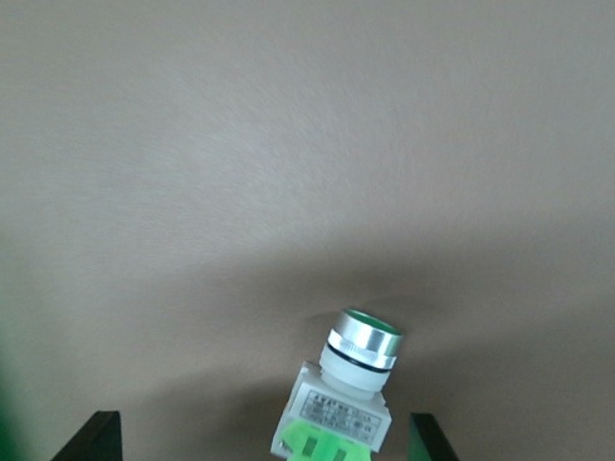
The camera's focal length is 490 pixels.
In this image, the depth of the green button at (342, 408) is roughly 17.8 cm.
The z-distance from the camera to the surface at (473, 160) is 19.9 cm.
The camera sees the surface at (322, 25) at a depth of 19.6 cm.
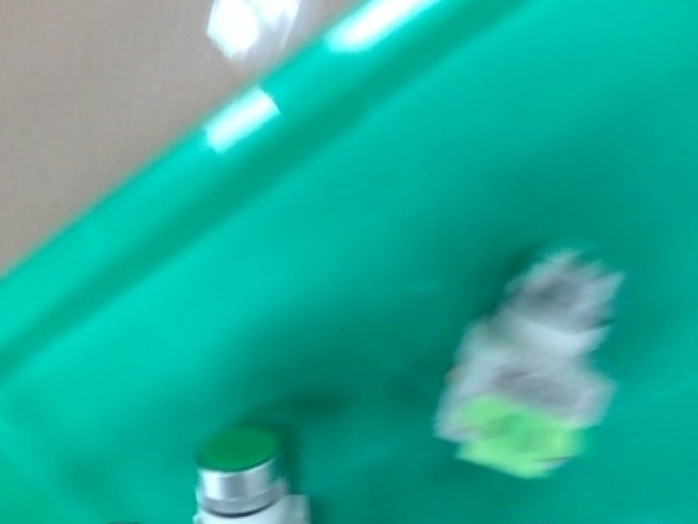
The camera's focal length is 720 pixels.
In this image, the depth of the green tray at (58, 324) is roughly 21.6 cm.
The z-distance from the camera to the surface at (10, 508) is 22.9 cm.
The camera sees the surface at (336, 365) at a depth of 23.1 cm.
